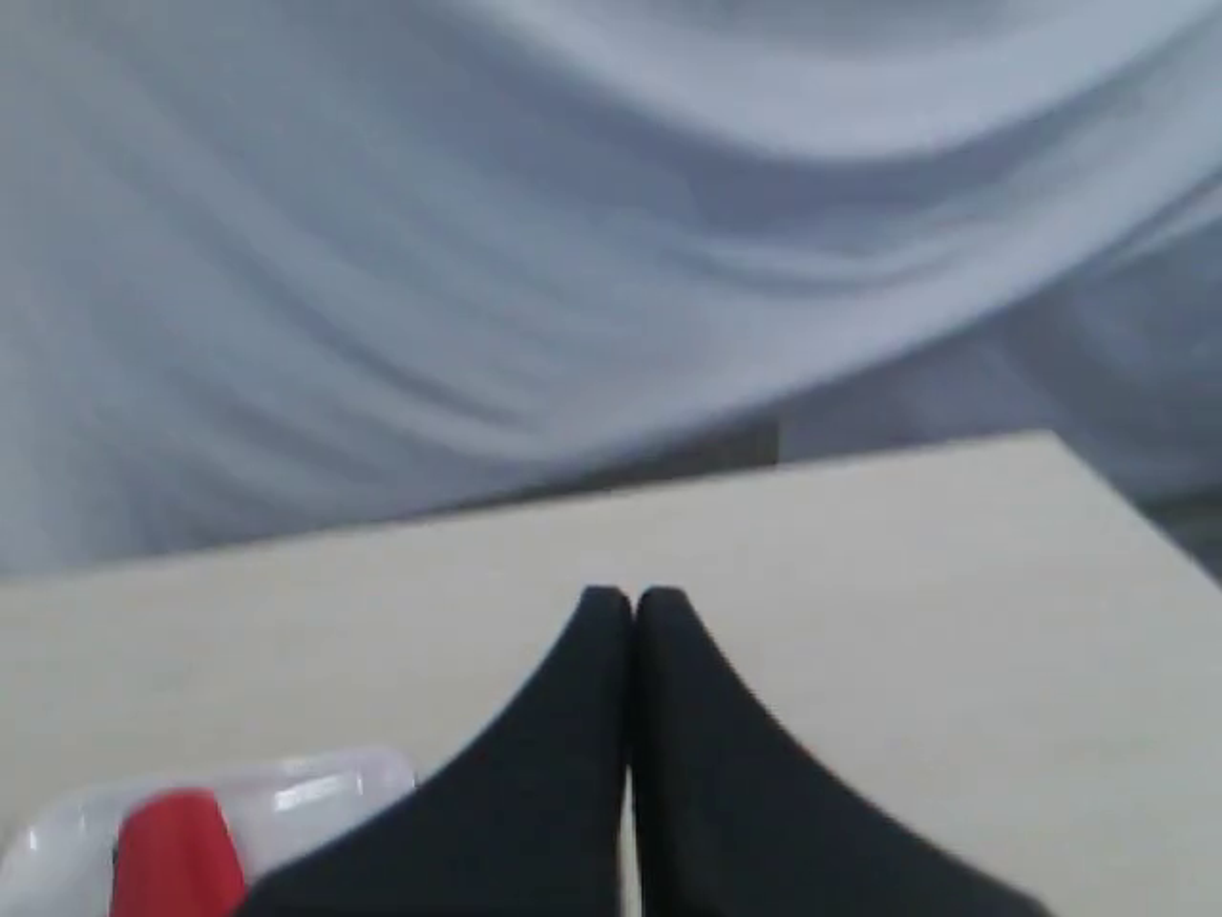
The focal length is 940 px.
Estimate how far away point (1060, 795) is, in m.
0.47
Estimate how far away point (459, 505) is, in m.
0.80
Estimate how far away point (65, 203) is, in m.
0.62
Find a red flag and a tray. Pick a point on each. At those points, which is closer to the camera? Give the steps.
Red flag: at (178, 849), depth: about 42.3 cm
Tray: at (289, 788), depth: about 49.0 cm
Comparison: 42.3 < 49.0
Answer: red flag
